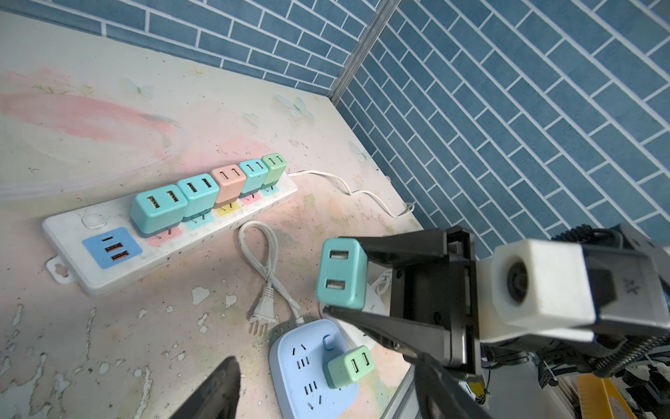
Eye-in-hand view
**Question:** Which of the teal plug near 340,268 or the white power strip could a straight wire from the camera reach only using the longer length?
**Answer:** the white power strip

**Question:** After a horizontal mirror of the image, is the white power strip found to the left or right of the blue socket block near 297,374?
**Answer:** right

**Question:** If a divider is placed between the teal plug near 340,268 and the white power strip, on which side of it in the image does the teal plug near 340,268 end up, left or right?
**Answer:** right

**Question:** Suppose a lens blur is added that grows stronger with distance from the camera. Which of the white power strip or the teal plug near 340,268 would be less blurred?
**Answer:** the teal plug

